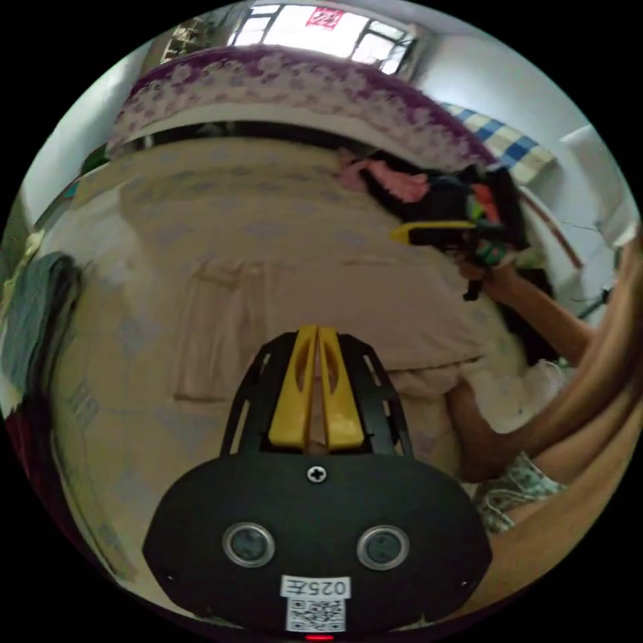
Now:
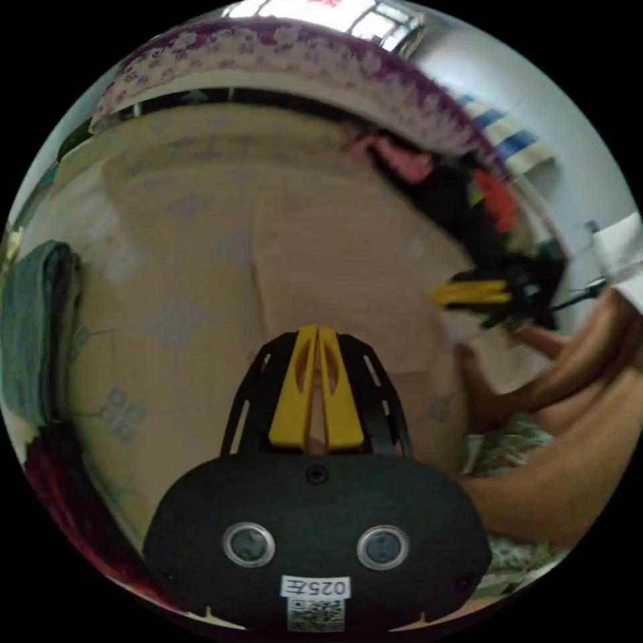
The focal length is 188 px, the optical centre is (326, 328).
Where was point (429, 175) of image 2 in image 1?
[425, 195]
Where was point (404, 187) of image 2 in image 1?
[398, 211]
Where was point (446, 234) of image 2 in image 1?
[448, 256]
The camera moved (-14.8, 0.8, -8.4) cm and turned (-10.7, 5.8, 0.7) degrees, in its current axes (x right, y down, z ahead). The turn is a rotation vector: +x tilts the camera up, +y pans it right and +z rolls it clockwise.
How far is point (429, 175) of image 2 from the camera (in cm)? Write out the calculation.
In image 1: (425, 195)
Lens distortion: too large to triangulate
Depth ≈ 81.1 cm
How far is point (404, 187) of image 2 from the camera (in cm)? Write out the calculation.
In image 1: (398, 211)
Lens distortion: too large to triangulate
Depth ≈ 83.9 cm
